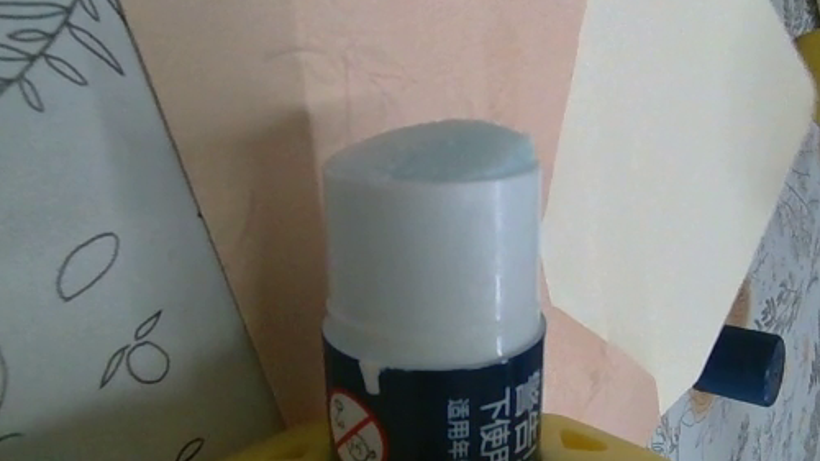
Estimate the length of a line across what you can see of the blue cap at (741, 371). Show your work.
True size ~ 2.5 cm
Endpoints: (735, 398), (752, 328)
Size in the image = sqrt((752 - 735)**2 + (398 - 328)**2) = 72 px
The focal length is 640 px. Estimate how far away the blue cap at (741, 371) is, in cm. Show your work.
Depth = focal length * true size / size in the image = 640 * 2.5 / 72 = 22.2 cm
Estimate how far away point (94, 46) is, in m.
0.068
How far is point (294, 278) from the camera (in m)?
0.090
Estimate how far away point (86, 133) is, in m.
0.068
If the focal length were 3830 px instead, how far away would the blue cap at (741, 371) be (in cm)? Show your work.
Depth = focal length * true size / size in the image = 3830 * 2.5 / 72 = 133.0 cm
